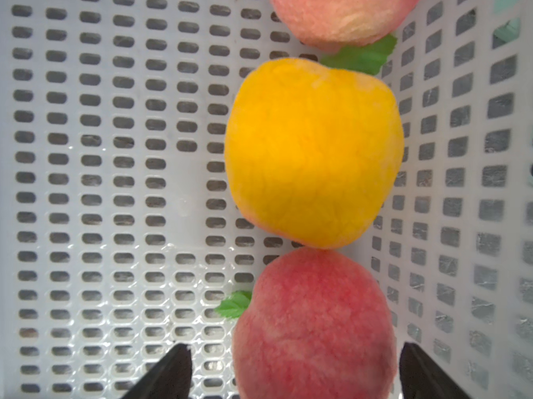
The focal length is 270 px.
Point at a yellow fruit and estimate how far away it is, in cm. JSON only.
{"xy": [314, 131], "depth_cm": 8.4}
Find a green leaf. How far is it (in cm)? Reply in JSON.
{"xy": [232, 308], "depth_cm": 14.3}
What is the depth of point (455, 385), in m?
0.073
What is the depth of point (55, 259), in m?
0.140
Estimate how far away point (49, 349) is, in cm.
14.3
